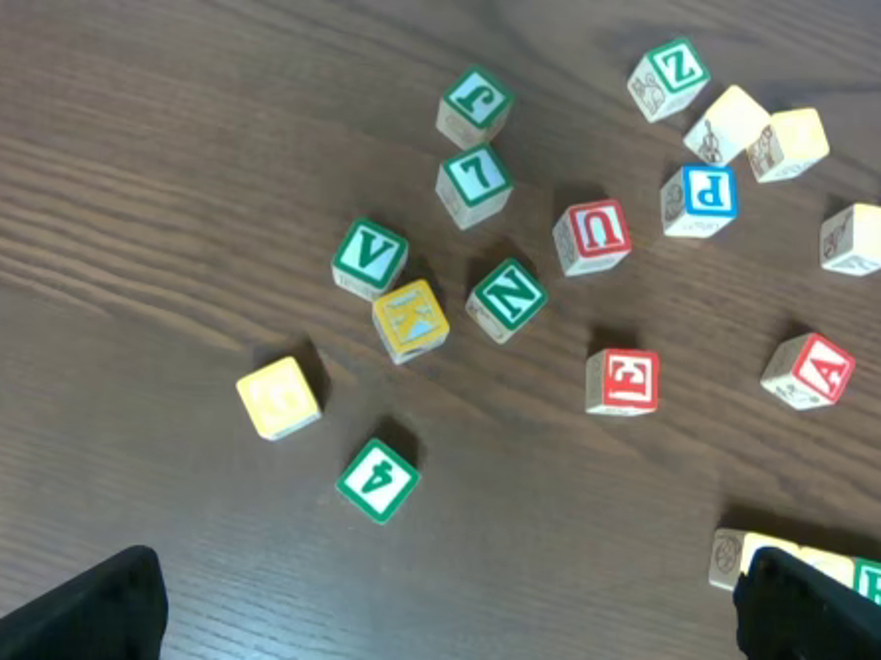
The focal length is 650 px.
Q: Relative to the TCP, is the wooden block @ (476, 106) off to the right?
A: yes
Q: Is the wooden block @ (476, 106) still farther away than 40 centimeters along the line the tool tip is pointing?
A: no
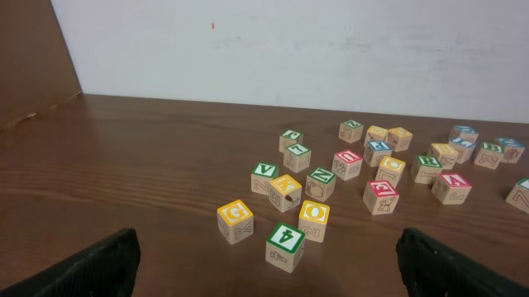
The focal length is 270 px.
Q: Relative to the TCP, is the cube @ (450, 189) off to the right?
A: yes
Q: Is the cube @ (450, 189) still farther away than 8.7 centimeters along the line the tool tip is pointing?
A: yes
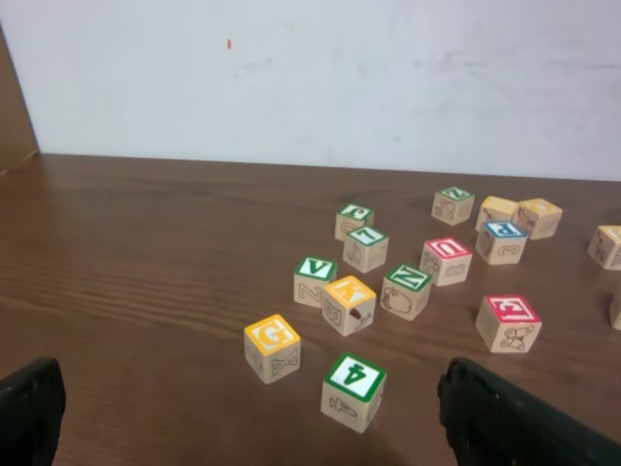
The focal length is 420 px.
Q: Relative to the TCP, is the block @ (355, 381) off to the right?
A: yes
Q: Is the cube @ (507, 322) still farther away than 30 centimeters along the line the tool tip is pointing?
A: no
